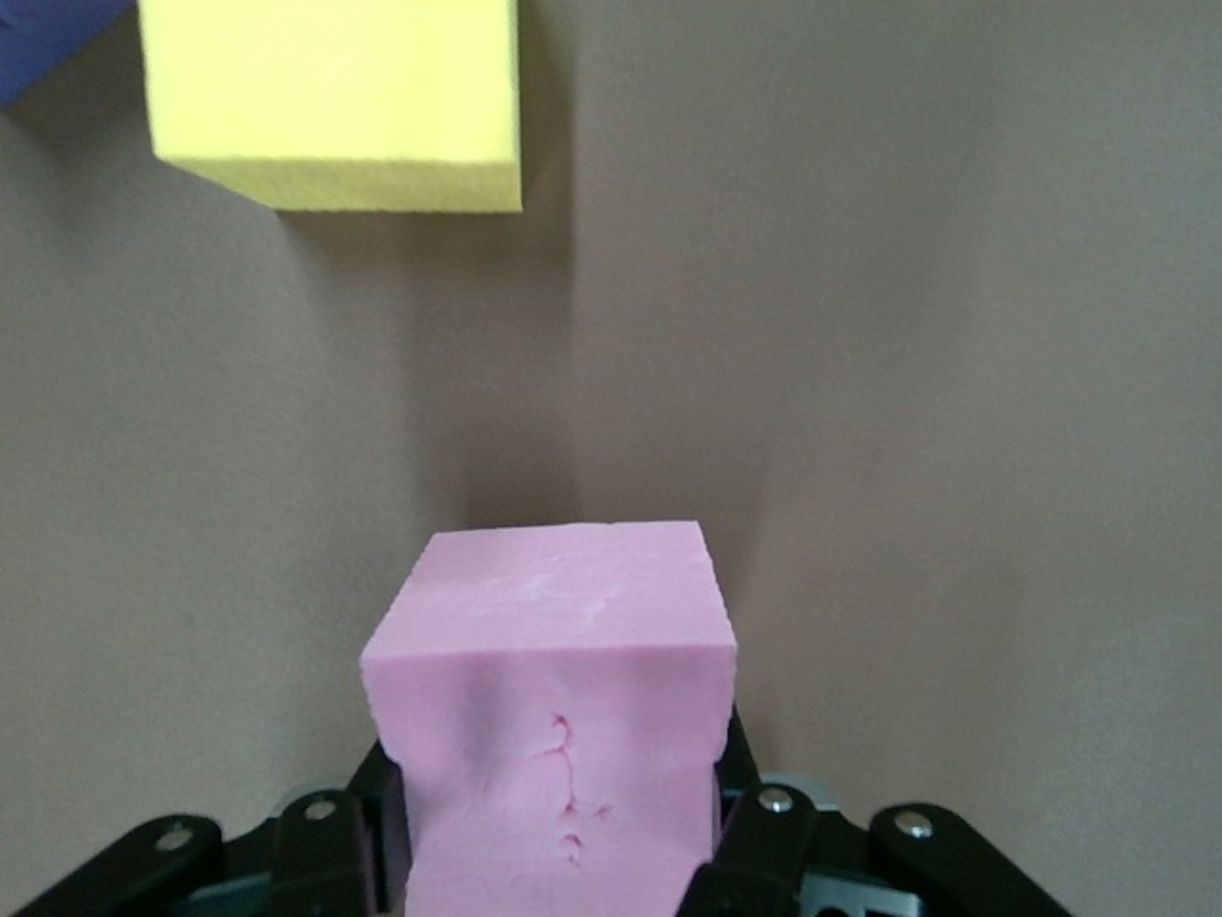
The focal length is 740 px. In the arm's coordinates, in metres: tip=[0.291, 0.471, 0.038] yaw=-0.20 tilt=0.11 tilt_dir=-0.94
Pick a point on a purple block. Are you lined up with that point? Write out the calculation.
Purple block: at (44, 33)
Going straight down, the gripper lands at: (567, 730)
Offset right in the picture ~ -0.107 m
Offset up in the picture ~ 0.151 m
Picture right, in the arm's axes = (cos(yaw), sin(yaw)) = (cos(-0.20), sin(-0.20)) = (0.980, -0.199)
Picture up, in the arm's axes = (-sin(yaw), cos(yaw)) = (0.199, 0.980)
Move = offset right * picture right + offset up * picture up = -0.107 * (0.980, -0.199) + 0.151 * (0.199, 0.980) = (-0.075, 0.169) m
Goal = tip + move = (0.291, 0.471) + (-0.075, 0.169) = (0.216, 0.640) m
Length of the move = sqrt((-0.075)**2 + 0.169**2) = 0.185 m
Lined up (within 0.02 m)? 0.185 >= 0.02, so no
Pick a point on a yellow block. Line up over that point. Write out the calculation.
Yellow block: at (302, 104)
Going straight down, the gripper lands at: (567, 730)
Offset right in the picture ~ -0.041 m
Offset up in the picture ~ 0.124 m
Picture right, in the arm's axes = (cos(yaw), sin(yaw)) = (cos(-0.20), sin(-0.20)) = (0.980, -0.199)
Picture up, in the arm's axes = (-sin(yaw), cos(yaw)) = (0.199, 0.980)
Move = offset right * picture right + offset up * picture up = -0.041 * (0.980, -0.199) + 0.124 * (0.199, 0.980) = (-0.016, 0.130) m
Goal = tip + move = (0.291, 0.471) + (-0.016, 0.130) = (0.275, 0.601) m
Length of the move = sqrt((-0.016)**2 + 0.130**2) = 0.131 m
Lined up already (within 0.02 m)? 0.131 >= 0.02, so no
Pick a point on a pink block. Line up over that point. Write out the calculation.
Pink block: at (548, 667)
Going straight down, the gripper lands at: (567, 730)
Offset right in the picture ~ -0.003 m
Offset up in the picture ~ 0.036 m
Picture right, in the arm's axes = (cos(yaw), sin(yaw)) = (cos(-0.20), sin(-0.20)) = (0.980, -0.199)
Picture up, in the arm's axes = (-sin(yaw), cos(yaw)) = (0.199, 0.980)
Move = offset right * picture right + offset up * picture up = -0.003 * (0.980, -0.199) + 0.036 * (0.199, 0.980) = (0.004, 0.036) m
Goal = tip + move = (0.291, 0.471) + (0.004, 0.036) = (0.295, 0.507) m
Length of the move = sqrt(0.004**2 + 0.036**2) = 0.036 m
Lined up already (within 0.02 m)? 0.036 >= 0.02, so no
